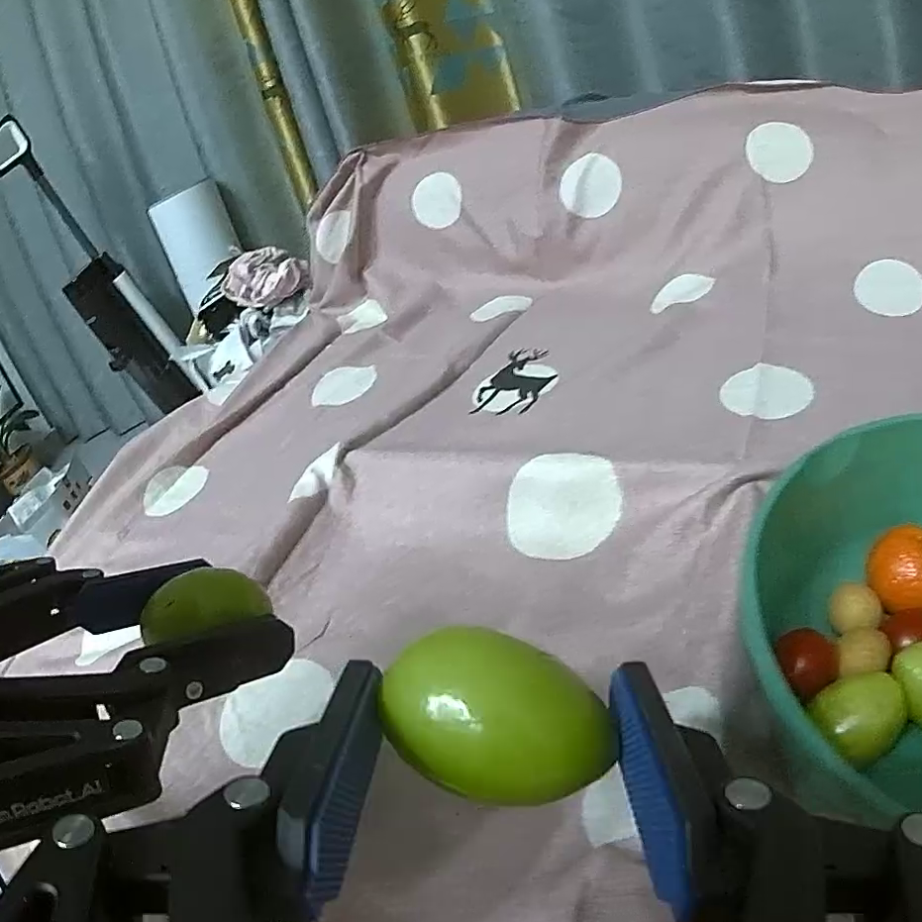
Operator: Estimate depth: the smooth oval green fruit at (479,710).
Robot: 0.100 meters
